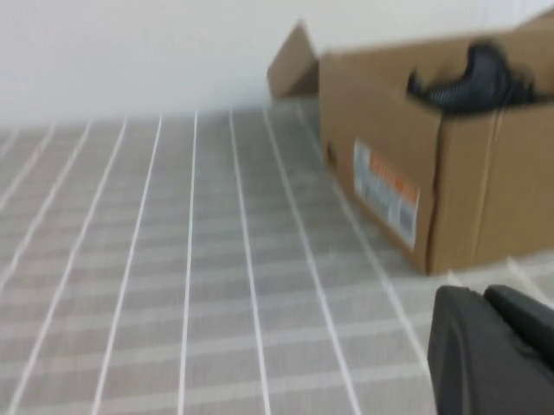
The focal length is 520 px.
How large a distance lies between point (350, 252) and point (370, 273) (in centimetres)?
3.1

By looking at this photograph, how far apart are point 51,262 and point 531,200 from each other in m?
0.366

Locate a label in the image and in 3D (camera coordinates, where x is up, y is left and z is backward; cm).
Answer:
(385, 193), at (2.0, -8.7, -41.0)

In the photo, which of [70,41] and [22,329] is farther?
[70,41]

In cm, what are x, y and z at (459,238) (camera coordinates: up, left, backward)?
(-1.3, -12.8, -36.4)

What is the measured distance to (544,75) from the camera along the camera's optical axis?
56.6 cm

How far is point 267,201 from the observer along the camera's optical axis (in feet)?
1.617

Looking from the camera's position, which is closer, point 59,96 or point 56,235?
point 56,235

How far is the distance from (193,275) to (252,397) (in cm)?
12.7

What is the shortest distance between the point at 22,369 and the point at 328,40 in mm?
554

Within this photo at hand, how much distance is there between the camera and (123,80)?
0.698m

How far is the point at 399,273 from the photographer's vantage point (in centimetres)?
38.6

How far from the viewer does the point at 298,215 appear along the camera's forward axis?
0.467 metres

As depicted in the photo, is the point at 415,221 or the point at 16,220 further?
the point at 16,220

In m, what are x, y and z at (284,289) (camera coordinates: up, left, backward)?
(-0.051, -0.008, -0.379)

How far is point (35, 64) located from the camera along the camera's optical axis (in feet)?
2.207

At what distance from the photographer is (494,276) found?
1.239ft

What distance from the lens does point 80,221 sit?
483mm
